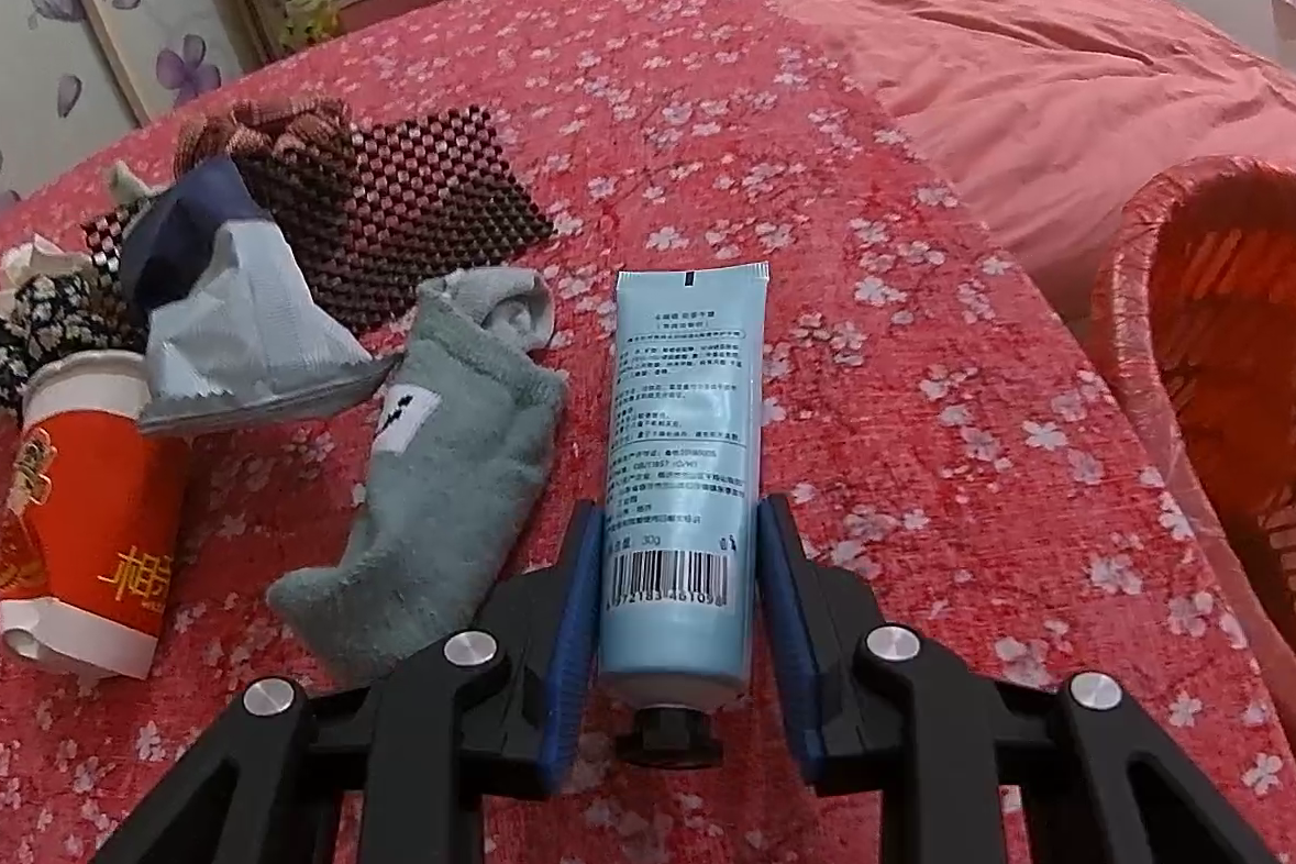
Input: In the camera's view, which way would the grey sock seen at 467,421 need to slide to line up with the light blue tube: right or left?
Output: right
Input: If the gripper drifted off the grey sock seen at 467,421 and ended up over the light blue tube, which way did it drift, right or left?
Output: right
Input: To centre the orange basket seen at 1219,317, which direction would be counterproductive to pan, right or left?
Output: left
